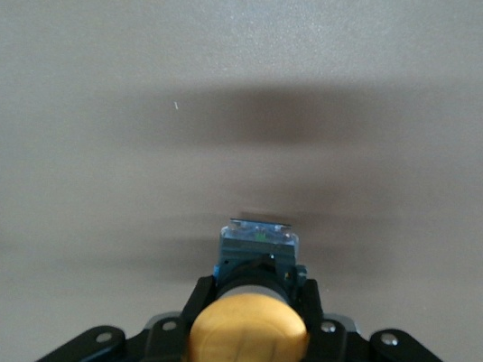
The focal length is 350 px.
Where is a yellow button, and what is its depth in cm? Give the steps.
Location: (247, 340)
Endpoints: (190, 340), (306, 340)
Apparent span = 306 - 190 = 116 px
Real span ≈ 3.7 cm
Depth = focal length × real span / apparent span = 350 × 3.7 / 116 = 11.2 cm
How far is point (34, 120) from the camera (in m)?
0.183
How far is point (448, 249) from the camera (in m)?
0.193
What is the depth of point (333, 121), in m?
0.177
